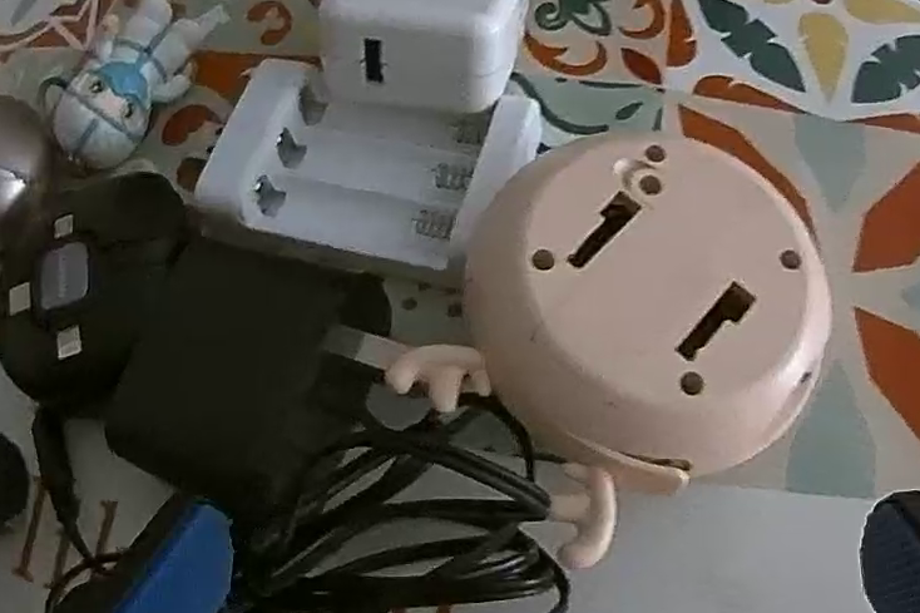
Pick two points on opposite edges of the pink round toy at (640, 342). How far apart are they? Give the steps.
Real size ≈ 6.9 cm
Opposite edges: (496, 194), (754, 460)
Size in pixels = √((754 - 496)² + (460 - 194)²) = 371 px
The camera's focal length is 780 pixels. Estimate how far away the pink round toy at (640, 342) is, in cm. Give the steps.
Distance from the camera = focal length × real size / size in pixels = 780 × 6.9 / 371 = 14.5 cm
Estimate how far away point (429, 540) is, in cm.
14.9
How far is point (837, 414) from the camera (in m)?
0.16
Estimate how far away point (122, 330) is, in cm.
14.5
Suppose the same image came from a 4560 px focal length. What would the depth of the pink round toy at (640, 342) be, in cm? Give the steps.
Distance from the camera = focal length × real size / size in pixels = 4560 × 6.9 / 371 = 84.8 cm
